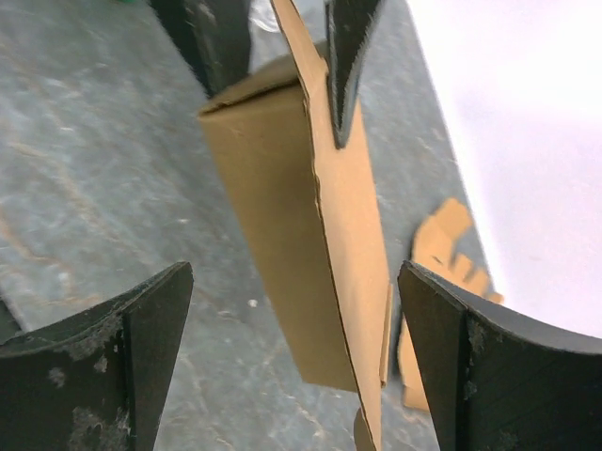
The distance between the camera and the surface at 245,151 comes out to 5.8 inches.
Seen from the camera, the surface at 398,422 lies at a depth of 18.7 inches.
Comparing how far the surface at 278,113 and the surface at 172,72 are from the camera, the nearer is the surface at 278,113.
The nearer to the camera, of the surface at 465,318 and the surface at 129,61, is the surface at 465,318.
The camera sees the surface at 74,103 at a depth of 9.9 inches.
